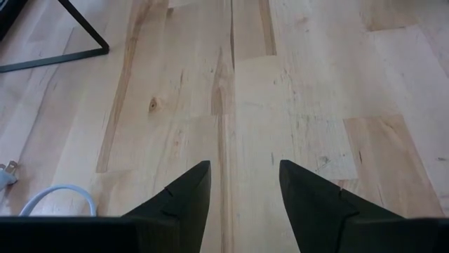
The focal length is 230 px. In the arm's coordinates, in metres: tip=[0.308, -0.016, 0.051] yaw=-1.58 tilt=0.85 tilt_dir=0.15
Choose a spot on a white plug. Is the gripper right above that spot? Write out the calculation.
White plug: pixel (8, 178)
Spot straight below the gripper: (257, 197)
Offset right in the picture ≈ -0.229 m
Offset up in the picture ≈ 0.024 m
Picture right, in the arm's axes = (cos(yaw), sin(yaw)) = (cos(-1.58), sin(-1.58)) = (-0.009, -1.000)
Picture up, in the arm's axes = (-sin(yaw), cos(yaw)) = (1.000, -0.009)
Move = offset right × picture right + offset up × picture up = -0.229 × (-0.009, -1.000) + 0.024 × (1.000, -0.009) = (0.026, 0.229) m
Target = tip + move = (0.308, -0.016) + (0.026, 0.229) = (0.334, 0.213) m
Length of the move = √(0.026² + 0.229²) = 0.230 m
Lined up (within 0.02 m)? 0.230 ≥ 0.02, so no
